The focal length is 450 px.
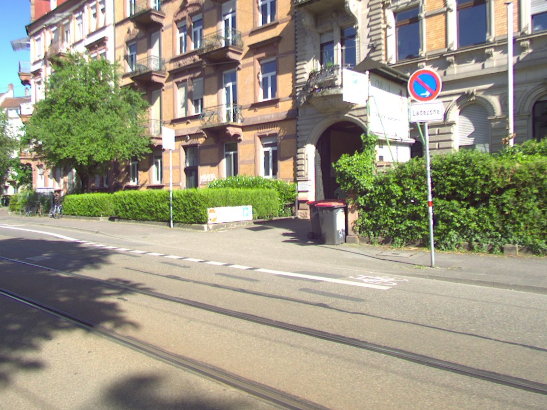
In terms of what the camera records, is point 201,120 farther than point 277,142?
Yes

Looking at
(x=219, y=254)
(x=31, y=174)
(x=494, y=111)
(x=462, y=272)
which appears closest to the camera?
(x=462, y=272)

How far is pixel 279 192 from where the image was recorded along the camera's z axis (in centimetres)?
2011

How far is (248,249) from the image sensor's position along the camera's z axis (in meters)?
12.4

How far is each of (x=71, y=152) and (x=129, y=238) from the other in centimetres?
831

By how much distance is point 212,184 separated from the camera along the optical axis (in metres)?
22.0

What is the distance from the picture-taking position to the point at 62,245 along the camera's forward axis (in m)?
13.8

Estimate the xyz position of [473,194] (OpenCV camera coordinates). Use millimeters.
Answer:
(4308, -227, 10164)

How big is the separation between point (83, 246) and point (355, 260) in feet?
27.5

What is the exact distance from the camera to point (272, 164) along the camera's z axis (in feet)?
70.4

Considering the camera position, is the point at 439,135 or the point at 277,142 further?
the point at 277,142

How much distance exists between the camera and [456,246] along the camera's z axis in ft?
33.7

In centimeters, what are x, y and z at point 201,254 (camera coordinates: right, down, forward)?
(-190, 125, 1157)

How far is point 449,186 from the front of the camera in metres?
10.3

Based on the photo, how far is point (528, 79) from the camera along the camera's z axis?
14.8 m

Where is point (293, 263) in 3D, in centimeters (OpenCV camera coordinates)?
(43, 124, 991)

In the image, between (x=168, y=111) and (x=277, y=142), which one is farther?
(x=168, y=111)

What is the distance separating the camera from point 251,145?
2186cm

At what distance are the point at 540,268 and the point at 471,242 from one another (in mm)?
1656

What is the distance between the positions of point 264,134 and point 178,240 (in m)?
8.35

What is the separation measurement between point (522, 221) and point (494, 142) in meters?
6.61

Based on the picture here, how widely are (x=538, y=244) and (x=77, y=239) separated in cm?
1395

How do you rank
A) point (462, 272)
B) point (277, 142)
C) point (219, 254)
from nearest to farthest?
1. point (462, 272)
2. point (219, 254)
3. point (277, 142)
